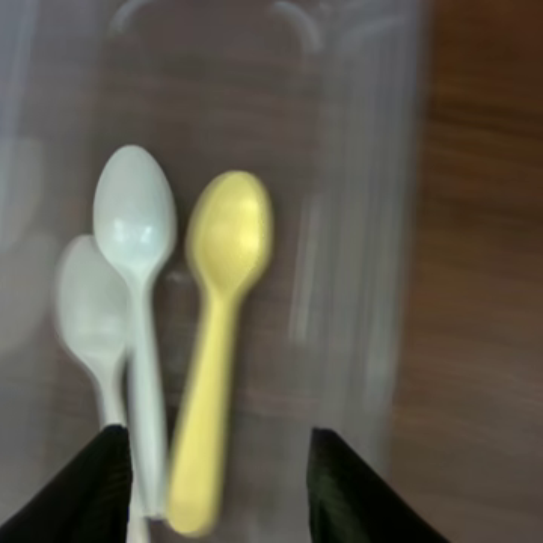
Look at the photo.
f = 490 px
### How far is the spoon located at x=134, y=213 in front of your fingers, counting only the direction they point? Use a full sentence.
The approach depth from the fingertips to the spoon located at x=134, y=213 is about 14.2 centimeters.

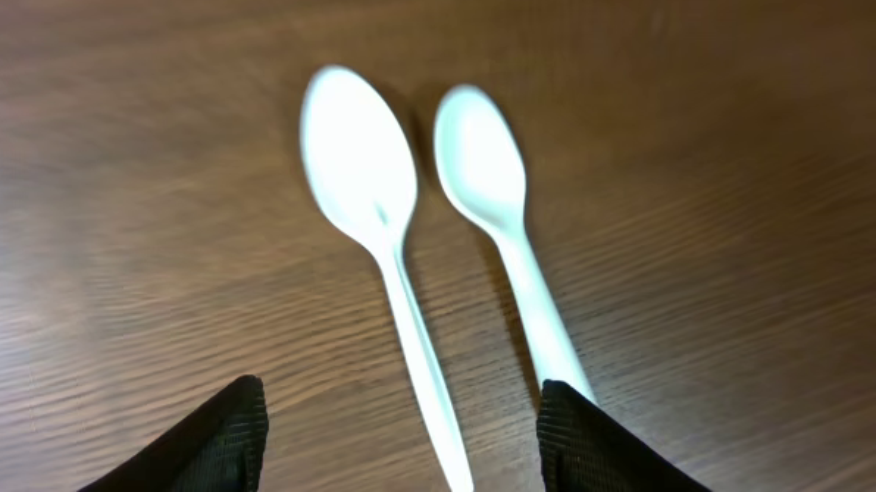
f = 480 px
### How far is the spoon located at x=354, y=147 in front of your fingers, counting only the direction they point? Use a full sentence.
The approach depth from the fingertips to the spoon located at x=354, y=147 is about 9.2 centimeters.

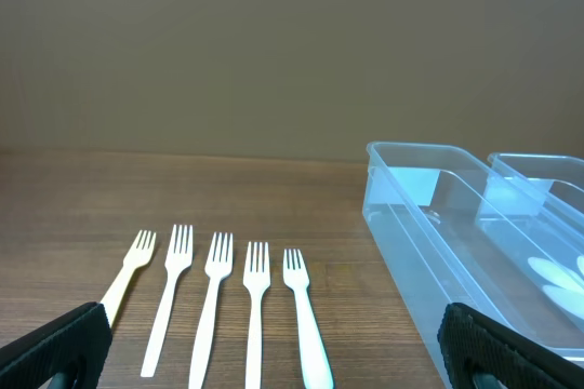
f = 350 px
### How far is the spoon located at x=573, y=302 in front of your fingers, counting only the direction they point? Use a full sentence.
The approach depth from the fingertips to the spoon located at x=573, y=302 is about 19.7 centimeters.

